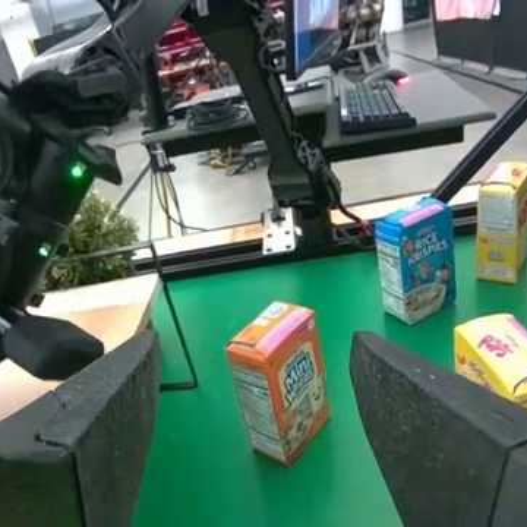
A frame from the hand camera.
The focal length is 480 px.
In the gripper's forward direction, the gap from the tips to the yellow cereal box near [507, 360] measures 15.8 cm.
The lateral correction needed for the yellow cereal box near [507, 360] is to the right.
